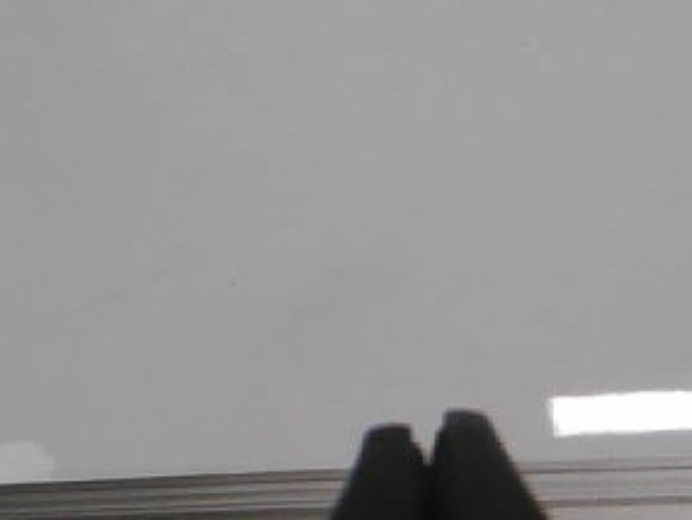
Report the depth value at the spot at (634, 358). Report lengths in inches. -> 11.8
distance from camera to the spot at (37, 346)? Report lengths in inches. -> 13.4
What depth does the camera see the spot at (120, 193) at? Report lengths in inches. -> 13.4
